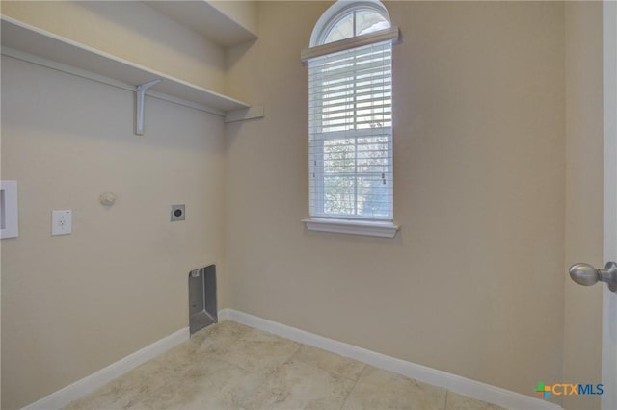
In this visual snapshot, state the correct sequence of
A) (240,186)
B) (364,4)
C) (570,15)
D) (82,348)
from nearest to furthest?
(570,15)
(82,348)
(364,4)
(240,186)

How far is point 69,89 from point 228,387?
6.05 ft

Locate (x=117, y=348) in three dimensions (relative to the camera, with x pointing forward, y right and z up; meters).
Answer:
(1.70, -1.16, -0.88)

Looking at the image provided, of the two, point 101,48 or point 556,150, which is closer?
point 556,150

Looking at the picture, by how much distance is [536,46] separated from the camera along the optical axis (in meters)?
1.36

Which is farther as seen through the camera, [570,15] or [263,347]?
[263,347]

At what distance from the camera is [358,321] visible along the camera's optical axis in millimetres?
1867

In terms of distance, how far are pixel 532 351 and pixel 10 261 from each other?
2569mm

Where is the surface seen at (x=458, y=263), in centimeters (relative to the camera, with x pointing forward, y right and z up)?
(156, 84, -33)

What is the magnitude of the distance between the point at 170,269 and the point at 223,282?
0.52 metres

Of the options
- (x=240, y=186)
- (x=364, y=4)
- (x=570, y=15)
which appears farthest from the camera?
(x=240, y=186)

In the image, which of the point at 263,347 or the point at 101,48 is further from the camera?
the point at 263,347

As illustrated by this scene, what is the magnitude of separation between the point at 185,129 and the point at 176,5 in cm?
79

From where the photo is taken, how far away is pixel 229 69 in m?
2.34

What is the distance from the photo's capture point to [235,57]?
231 cm

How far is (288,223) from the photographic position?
2102 mm

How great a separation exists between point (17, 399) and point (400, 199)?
218 cm

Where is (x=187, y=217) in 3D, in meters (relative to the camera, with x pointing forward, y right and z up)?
(2.11, -0.91, -0.09)

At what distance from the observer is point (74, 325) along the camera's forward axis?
1512 mm

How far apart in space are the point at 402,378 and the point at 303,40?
2338 mm

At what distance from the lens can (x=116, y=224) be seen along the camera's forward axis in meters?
1.68

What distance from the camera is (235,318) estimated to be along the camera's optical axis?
7.86 feet

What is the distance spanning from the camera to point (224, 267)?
2422 mm
